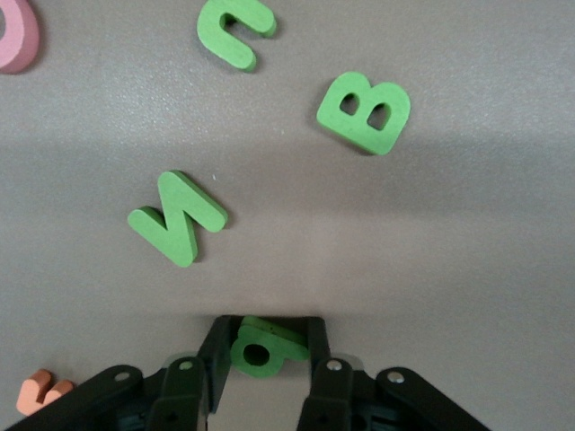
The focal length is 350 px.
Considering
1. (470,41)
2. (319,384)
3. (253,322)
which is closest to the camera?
(319,384)

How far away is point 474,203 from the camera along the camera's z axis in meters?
0.14

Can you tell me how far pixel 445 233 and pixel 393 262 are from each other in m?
0.02

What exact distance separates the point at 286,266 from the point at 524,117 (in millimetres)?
111

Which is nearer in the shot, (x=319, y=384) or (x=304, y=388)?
(x=319, y=384)

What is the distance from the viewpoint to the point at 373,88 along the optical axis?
12.6cm

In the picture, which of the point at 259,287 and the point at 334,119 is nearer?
the point at 334,119

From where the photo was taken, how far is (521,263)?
0.480ft

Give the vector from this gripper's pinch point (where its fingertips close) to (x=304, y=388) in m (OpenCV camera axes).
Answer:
(0.017, 0.018, 0.000)

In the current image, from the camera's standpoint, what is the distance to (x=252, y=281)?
0.503ft

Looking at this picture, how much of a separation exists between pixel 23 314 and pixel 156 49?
136mm

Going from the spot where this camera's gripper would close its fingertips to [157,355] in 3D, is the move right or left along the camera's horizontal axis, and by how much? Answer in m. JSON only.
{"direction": "left", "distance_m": 0.052}

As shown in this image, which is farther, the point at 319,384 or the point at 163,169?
the point at 163,169

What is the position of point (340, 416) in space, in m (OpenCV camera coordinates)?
(0.013, 0.049, 0.086)

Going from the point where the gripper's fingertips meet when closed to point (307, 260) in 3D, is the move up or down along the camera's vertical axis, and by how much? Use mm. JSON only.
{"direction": "up", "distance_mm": 44}

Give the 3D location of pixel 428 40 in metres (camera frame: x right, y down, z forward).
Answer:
(0.052, -0.067, 0.129)

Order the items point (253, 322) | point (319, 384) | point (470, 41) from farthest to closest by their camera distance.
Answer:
point (253, 322) > point (470, 41) > point (319, 384)

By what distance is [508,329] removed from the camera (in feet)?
0.50

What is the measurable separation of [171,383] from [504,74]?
160 millimetres

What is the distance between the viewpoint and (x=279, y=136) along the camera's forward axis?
0.14 metres

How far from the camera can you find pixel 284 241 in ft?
0.49

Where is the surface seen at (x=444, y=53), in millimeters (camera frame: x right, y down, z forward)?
(58, -62, 130)

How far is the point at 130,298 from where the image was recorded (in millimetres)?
158

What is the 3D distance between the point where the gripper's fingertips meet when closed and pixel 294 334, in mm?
18

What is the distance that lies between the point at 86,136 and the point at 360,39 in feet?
0.38

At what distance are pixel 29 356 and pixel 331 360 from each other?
0.15m

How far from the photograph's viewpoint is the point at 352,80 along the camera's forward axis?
4.94 inches
